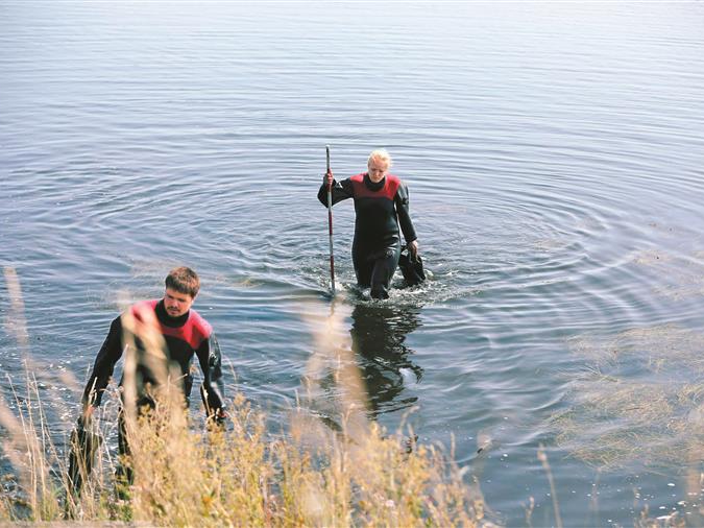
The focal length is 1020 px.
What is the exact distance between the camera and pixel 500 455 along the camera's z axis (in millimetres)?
9096

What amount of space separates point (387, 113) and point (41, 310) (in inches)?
577

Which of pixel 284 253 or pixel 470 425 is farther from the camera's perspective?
pixel 284 253

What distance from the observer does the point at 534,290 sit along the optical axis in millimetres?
13529

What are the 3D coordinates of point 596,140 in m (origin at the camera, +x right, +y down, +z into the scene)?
(5.60, -2.83, 23.35)

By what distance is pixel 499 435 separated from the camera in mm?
9470

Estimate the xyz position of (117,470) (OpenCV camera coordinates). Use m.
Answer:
(-1.78, 1.57, 7.78)

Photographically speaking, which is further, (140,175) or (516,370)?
(140,175)

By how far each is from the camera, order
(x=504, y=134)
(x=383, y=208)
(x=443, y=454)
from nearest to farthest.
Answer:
(x=443, y=454)
(x=383, y=208)
(x=504, y=134)

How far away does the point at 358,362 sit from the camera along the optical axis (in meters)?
11.3

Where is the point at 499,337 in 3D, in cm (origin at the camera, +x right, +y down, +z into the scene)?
(173, 87, 1199)

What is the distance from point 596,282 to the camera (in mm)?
13871

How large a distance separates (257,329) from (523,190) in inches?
321

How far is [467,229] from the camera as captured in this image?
1629 cm

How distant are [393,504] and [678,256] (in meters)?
10.9

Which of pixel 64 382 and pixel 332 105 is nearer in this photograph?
pixel 64 382

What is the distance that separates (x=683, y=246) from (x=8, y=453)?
36.0 ft

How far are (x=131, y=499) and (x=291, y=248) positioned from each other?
926 centimetres

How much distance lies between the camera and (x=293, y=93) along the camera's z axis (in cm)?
2824

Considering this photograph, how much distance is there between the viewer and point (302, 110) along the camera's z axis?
2581 centimetres

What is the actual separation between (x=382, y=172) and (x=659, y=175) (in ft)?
31.9

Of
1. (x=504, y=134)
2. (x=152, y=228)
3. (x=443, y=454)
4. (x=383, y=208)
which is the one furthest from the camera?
(x=504, y=134)

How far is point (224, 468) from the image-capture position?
5359 mm
